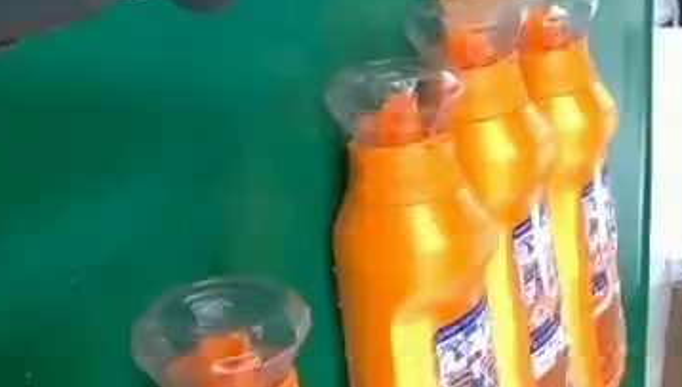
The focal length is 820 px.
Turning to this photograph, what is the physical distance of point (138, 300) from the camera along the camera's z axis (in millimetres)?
304

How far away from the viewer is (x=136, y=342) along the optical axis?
0.292 meters

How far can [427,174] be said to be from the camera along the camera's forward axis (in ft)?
1.260

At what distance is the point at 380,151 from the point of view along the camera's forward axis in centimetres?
38.2

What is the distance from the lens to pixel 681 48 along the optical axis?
88.7 cm

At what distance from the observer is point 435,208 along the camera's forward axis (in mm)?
386
